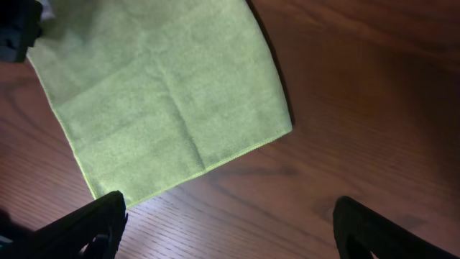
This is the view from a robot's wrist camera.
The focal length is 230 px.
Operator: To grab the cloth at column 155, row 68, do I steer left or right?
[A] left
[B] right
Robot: [A] left
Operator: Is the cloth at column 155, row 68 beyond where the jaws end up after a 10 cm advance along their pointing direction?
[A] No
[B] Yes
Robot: [B] Yes
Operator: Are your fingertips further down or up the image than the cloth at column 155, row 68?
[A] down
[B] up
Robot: [A] down
